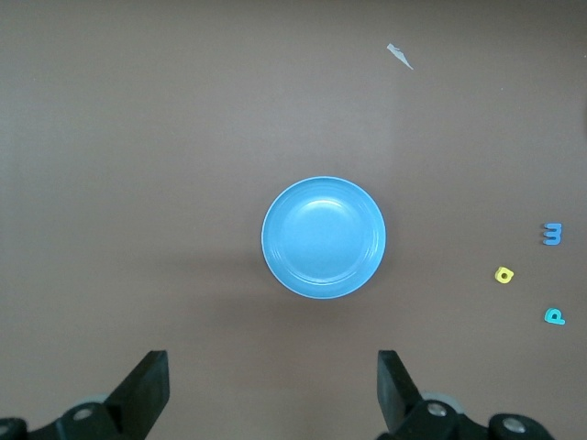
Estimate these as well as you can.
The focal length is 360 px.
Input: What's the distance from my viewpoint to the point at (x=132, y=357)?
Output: About 607 mm
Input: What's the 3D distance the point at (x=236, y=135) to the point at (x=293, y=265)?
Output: About 229 mm
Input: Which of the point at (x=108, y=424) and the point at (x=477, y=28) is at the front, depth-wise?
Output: The point at (x=108, y=424)
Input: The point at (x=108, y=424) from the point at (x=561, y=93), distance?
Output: About 720 mm
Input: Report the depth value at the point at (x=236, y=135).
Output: About 569 mm
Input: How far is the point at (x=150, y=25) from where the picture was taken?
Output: About 549 mm
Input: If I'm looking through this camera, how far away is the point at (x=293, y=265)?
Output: About 584 mm
